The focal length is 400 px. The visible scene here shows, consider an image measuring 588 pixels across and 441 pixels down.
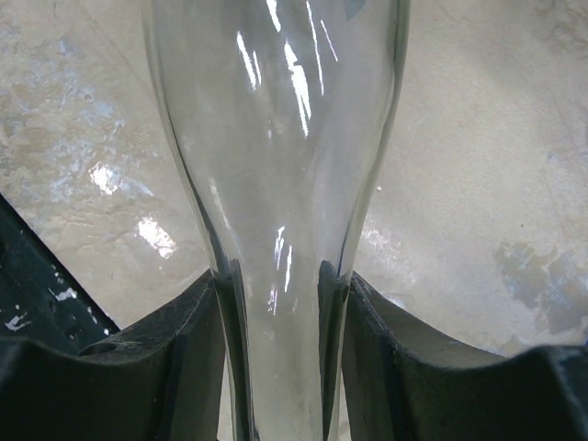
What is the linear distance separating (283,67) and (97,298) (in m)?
0.16

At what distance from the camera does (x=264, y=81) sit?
0.21 metres

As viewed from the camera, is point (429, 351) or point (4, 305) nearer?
point (429, 351)

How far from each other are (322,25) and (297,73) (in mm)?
30

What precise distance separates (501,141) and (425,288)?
3.52 inches

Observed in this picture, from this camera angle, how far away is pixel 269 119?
0.21m

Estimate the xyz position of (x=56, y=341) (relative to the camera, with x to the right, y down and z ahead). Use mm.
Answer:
(-127, 65, 209)

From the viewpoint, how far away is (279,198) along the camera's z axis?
0.21m

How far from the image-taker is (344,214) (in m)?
0.22

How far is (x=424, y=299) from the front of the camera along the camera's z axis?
216 mm

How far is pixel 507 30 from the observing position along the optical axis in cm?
21.9

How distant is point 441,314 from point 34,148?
0.24 meters

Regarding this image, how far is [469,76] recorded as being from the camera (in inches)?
8.61

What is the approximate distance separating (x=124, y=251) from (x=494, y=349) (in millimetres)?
208

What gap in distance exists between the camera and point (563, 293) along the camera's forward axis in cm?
21.8

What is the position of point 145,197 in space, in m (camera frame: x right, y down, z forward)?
(-0.080, -0.013, 0.214)

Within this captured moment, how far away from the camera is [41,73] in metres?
0.21

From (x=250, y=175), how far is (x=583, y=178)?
18.2 cm

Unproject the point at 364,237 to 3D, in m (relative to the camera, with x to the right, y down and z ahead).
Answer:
(0.038, 0.009, 0.216)

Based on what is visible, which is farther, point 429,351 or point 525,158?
point 525,158
